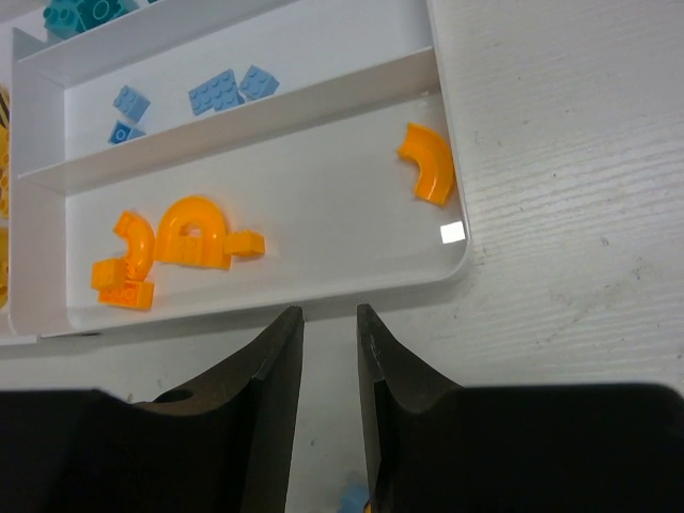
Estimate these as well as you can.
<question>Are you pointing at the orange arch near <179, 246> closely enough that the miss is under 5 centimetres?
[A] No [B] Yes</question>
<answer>[A] No</answer>
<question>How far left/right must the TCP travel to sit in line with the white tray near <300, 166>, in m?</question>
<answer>0.018 metres to the left</answer>
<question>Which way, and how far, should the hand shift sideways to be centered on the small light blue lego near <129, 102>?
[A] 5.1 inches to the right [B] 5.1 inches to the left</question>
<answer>[B] 5.1 inches to the left</answer>
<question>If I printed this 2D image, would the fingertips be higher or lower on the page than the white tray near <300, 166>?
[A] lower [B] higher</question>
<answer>[A] lower</answer>
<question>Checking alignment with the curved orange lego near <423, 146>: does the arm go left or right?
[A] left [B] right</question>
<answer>[B] right</answer>
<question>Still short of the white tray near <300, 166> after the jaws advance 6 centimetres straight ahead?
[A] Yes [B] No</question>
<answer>[A] Yes</answer>
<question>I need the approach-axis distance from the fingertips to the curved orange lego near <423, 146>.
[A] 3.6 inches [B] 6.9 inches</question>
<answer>[A] 3.6 inches</answer>
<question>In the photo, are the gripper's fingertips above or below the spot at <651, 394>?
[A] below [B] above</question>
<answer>[B] above</answer>
